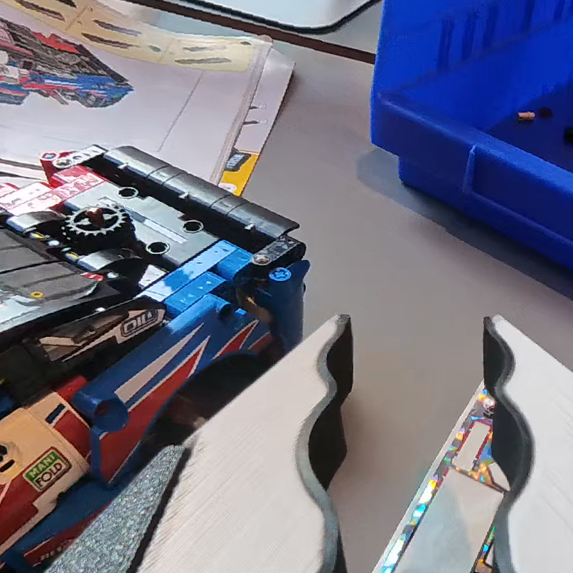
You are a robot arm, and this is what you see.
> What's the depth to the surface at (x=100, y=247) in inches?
8.4 in
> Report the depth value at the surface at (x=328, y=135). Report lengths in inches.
15.1 in
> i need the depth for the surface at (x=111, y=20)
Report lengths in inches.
18.8 in
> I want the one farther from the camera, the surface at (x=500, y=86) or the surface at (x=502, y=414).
the surface at (x=500, y=86)
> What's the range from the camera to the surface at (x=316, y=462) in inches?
3.8 in
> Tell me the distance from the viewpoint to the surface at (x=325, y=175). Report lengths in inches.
13.6 in
